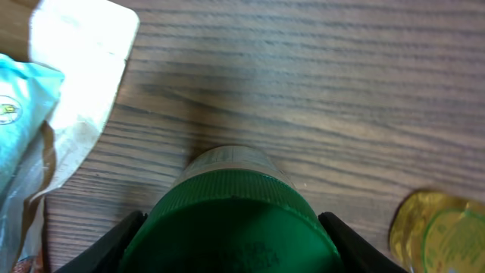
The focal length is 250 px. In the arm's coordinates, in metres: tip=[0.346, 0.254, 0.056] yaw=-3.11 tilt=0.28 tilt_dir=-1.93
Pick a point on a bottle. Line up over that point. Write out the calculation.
Bottle: at (436, 235)
Spot straight below the gripper: (229, 174)
Gap right in the image ≈ 0.118 m
Gap up in the image ≈ -0.029 m
Image right, in the arm's axes = (cos(yaw), sin(yaw)) = (cos(-3.11), sin(-3.11)) = (-1.000, -0.032)
Image up, in the arm's axes = (-sin(yaw), cos(yaw)) = (0.032, -1.000)
Move = gap right × image right + gap up × image up = 0.118 × (-1.000, -0.032) + (-0.029) × (0.032, -1.000) = (-0.119, 0.025) m
New position = tip + move = (0.346, 0.254) + (-0.119, 0.025) = (0.227, 0.279) m
Distance to move = √((-0.119)² + 0.025²) = 0.122 m
Already lined up (within 0.02 m)? 0.122 ≥ 0.02, so no
